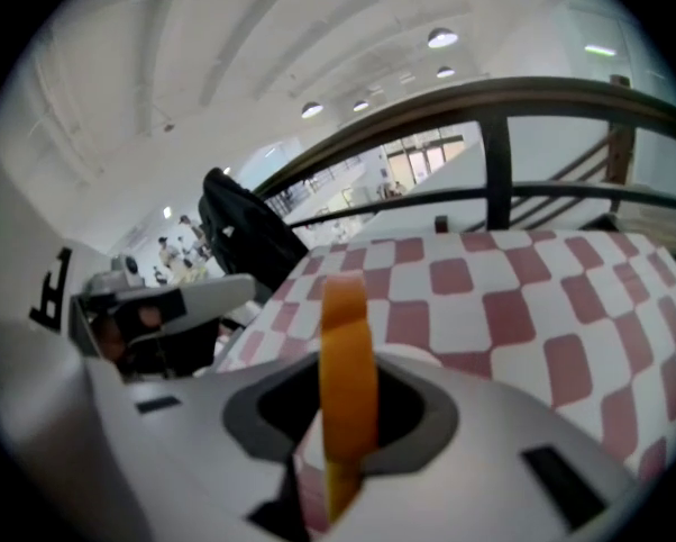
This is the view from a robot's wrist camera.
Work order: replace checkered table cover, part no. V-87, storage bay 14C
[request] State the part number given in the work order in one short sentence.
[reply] The part number is V-87.
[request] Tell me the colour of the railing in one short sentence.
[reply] The railing is black or very dark brown.
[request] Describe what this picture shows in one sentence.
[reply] A wide-angle view from a gripper shows an orange strip-like object between its jaws, above a checkered cloth beside a dark railing, with people and hanging lamps in a large white hall beyond.
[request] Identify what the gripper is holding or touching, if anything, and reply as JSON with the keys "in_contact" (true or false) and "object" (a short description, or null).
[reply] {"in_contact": true, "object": "an orange strip-like object"}
[request] Estimate the distance from the camera to the spot seen at (347, 368). Measure in cm. Round it.
[reply] approximately 7 cm
